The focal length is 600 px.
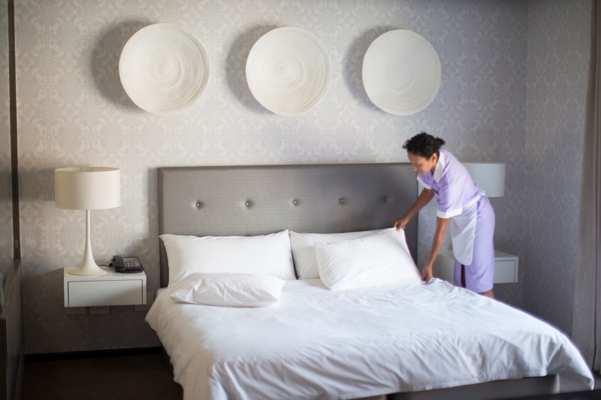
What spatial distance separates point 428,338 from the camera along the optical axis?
2.69 m

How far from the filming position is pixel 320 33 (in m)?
4.06

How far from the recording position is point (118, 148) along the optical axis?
380cm

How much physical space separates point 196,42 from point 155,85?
37 cm

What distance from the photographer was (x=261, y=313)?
300cm

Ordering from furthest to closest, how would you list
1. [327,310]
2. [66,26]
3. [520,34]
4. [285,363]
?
[520,34] > [66,26] > [327,310] > [285,363]

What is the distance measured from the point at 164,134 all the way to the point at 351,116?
1.27 meters

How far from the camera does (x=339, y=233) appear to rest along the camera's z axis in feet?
13.4

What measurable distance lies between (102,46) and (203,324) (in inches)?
76.2

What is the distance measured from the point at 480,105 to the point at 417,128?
0.52m

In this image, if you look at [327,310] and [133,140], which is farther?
[133,140]

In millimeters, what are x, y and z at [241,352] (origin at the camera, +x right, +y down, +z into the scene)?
(-246, 632, 2504)

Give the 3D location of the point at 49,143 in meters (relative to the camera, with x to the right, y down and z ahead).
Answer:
(-1.54, -0.34, 3.69)

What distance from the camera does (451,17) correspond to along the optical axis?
4266 millimetres

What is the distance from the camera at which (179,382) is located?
263 centimetres

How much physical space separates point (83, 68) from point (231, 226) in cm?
134

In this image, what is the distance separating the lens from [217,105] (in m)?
3.92

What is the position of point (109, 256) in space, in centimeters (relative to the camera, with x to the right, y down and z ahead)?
(-122, 36, 385)

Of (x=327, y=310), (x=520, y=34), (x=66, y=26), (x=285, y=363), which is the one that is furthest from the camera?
(x=520, y=34)

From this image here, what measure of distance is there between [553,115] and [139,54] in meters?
2.83

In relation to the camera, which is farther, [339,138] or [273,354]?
[339,138]

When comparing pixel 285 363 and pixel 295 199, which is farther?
pixel 295 199

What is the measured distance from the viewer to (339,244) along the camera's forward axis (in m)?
3.77
